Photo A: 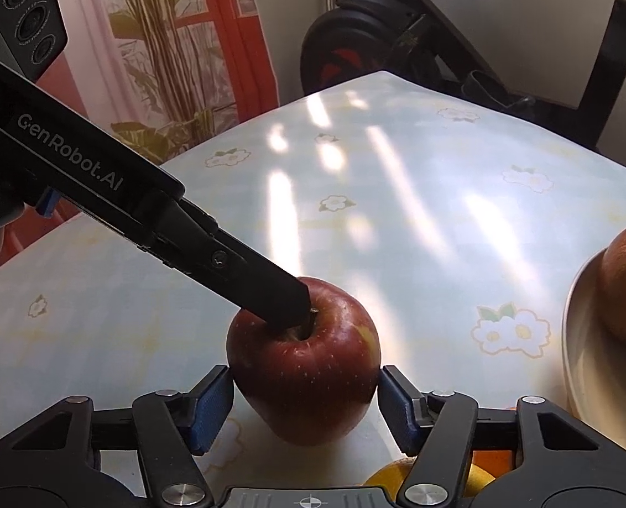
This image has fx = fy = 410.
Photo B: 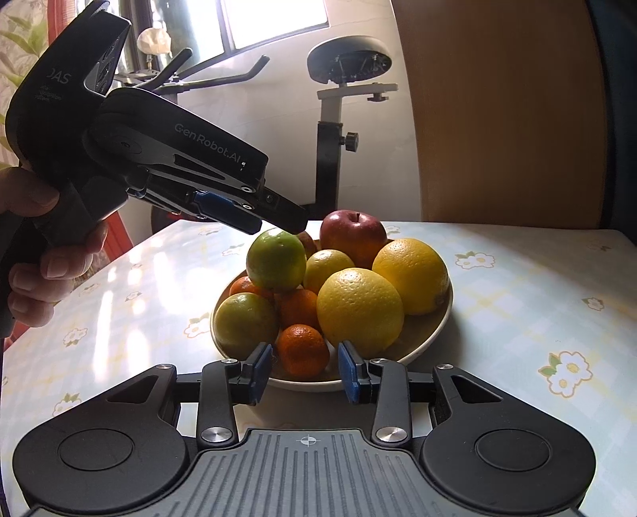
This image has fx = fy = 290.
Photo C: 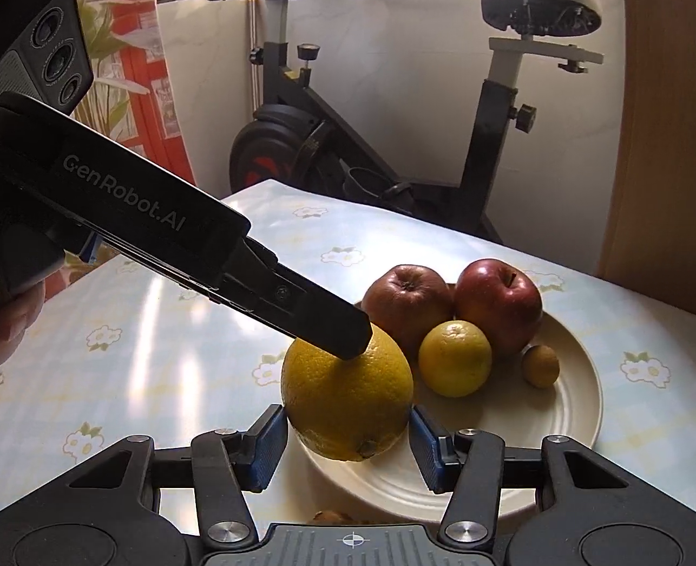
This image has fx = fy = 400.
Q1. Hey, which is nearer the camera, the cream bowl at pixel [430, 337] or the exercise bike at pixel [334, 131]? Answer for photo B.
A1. the cream bowl

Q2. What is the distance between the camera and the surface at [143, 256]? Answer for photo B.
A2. approx. 19.1 inches

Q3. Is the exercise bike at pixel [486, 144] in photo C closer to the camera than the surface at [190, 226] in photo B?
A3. no

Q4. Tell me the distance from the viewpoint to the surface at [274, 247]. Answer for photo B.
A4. approx. 8.2 inches

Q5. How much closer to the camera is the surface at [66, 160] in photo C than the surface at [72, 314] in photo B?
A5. 11.0 inches

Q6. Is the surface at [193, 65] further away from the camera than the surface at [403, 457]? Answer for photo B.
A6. yes

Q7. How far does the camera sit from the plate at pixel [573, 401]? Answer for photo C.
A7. approx. 8.7 inches

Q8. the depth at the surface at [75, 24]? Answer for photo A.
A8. approx. 20.5 inches

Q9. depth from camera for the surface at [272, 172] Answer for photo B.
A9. approx. 45.0 inches

